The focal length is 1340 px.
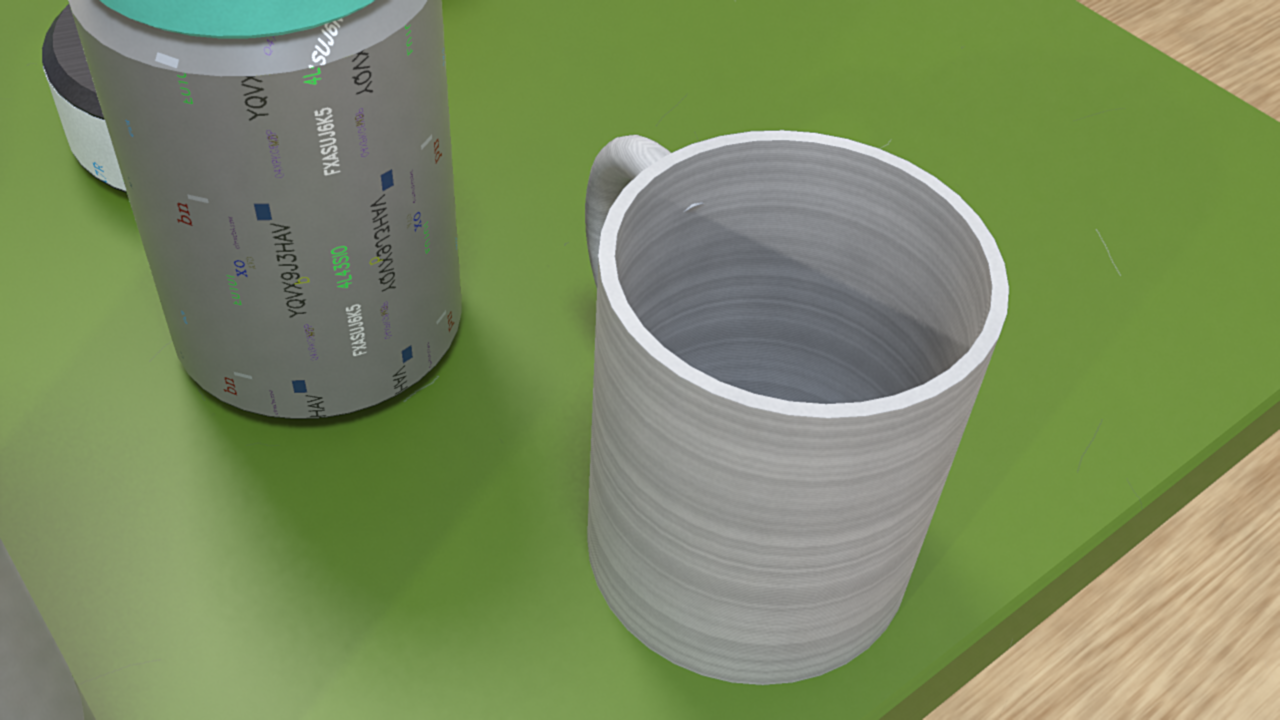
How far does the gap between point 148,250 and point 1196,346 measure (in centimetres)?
27.6

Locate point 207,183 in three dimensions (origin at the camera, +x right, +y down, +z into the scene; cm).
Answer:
(-8.9, -3.6, 27.6)

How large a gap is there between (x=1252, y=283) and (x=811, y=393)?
15.2cm

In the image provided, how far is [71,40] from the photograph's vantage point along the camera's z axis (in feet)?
1.251

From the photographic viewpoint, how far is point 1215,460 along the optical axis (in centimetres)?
35.7

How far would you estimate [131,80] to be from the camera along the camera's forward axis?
26.2 centimetres

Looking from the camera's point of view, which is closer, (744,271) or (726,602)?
(726,602)

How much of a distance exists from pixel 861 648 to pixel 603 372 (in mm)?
93

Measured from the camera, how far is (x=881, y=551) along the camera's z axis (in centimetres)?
26.7

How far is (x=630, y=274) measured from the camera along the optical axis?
27.8 cm

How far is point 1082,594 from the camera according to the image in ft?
4.243

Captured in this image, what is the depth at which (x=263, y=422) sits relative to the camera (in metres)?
0.337

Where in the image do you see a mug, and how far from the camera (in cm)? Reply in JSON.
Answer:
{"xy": [792, 313], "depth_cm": 31.3}

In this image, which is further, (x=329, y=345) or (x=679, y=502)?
(x=329, y=345)

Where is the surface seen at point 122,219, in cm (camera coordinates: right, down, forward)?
(-14.8, -4.0, 38.4)

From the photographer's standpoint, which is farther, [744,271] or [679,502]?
[744,271]

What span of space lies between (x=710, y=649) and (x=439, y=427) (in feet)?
0.311

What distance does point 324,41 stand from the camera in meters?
0.260
